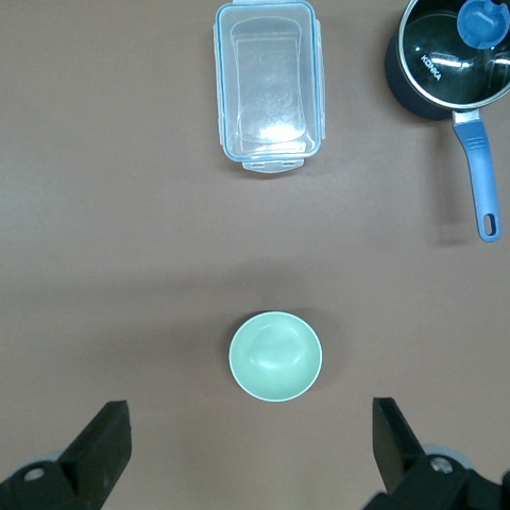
Input: Do you know how wide the green bowl is in centimeters? Roughly is fine. Just the number.
Output: 14
